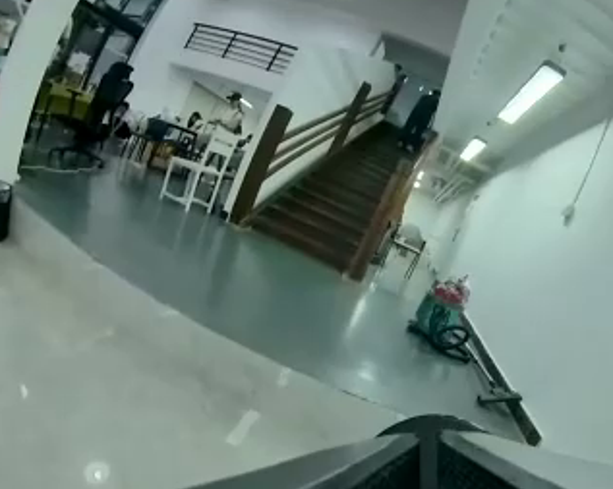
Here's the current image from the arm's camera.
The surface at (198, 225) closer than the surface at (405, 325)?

no

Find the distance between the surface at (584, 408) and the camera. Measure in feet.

2.2 ft

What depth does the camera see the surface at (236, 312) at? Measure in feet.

4.8 ft

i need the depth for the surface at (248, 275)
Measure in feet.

6.6 ft

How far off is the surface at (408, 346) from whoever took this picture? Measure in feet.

5.6 ft

